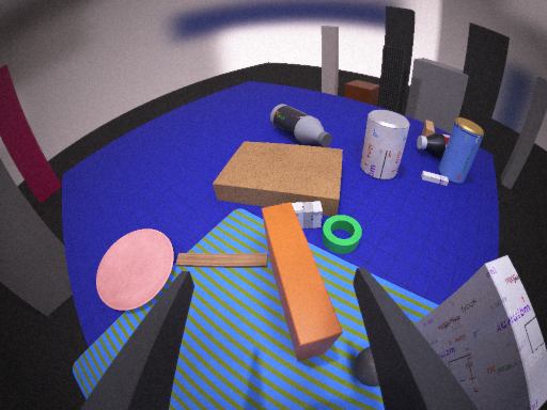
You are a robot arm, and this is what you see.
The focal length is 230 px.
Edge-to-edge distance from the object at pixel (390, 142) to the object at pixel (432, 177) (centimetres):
5.5
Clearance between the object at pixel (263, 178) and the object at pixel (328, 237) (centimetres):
1.3
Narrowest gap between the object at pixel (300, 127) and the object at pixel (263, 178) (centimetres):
2.6
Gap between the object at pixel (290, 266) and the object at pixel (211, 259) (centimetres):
0.4
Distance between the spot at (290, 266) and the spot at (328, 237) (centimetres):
12.6
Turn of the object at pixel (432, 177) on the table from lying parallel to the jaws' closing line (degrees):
23
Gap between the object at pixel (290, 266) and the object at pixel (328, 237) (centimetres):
4.6
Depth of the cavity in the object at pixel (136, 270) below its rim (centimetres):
0.7
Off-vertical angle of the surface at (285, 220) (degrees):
90
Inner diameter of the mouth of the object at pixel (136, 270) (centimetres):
13.3
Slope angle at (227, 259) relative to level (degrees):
2
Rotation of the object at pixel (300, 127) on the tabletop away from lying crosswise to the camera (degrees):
59
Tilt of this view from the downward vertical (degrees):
46
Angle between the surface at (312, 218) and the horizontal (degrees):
90
